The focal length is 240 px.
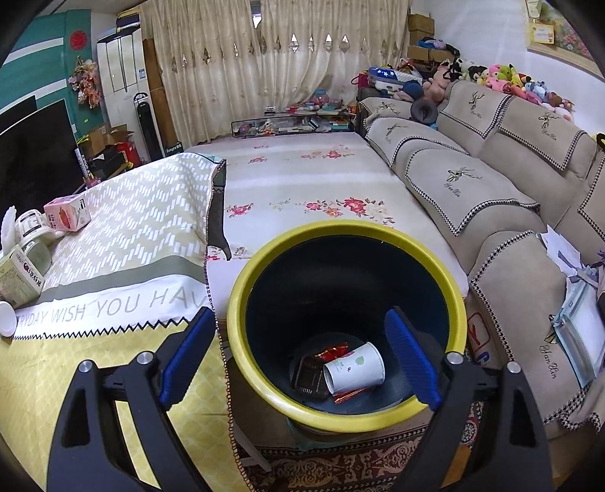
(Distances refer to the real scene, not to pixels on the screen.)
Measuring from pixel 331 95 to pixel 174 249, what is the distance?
275.6 cm

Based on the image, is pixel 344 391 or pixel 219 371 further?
pixel 344 391

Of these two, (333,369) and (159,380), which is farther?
(333,369)

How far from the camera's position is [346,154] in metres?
1.71

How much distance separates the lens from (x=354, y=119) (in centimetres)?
216.8

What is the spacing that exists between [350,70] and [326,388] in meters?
2.86

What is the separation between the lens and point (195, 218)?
24.6cm

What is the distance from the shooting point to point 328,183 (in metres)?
1.35

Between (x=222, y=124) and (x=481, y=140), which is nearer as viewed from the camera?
(x=481, y=140)

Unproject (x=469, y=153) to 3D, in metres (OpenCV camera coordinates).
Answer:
(1.169, -0.647, 1.231)

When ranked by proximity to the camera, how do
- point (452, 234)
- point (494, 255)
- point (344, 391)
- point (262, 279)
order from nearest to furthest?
point (262, 279) < point (344, 391) < point (494, 255) < point (452, 234)

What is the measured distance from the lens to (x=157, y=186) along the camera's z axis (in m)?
0.28

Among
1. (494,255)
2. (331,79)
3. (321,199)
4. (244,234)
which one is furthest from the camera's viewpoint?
(331,79)

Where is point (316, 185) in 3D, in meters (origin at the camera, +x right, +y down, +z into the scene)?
(0.079, -0.350, 1.333)

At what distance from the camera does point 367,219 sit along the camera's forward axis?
1079 millimetres

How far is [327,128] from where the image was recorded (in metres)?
2.15

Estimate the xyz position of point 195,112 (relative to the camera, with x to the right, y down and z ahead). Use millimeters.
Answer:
(-1261, -1586, 2232)

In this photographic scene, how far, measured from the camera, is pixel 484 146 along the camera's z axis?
1.08 metres

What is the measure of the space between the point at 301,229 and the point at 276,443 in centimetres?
70.9

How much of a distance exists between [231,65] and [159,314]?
2.85 meters

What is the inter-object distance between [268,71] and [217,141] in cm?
100.3

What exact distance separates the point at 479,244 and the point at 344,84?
2.39 m

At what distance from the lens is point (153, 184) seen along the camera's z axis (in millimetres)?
289
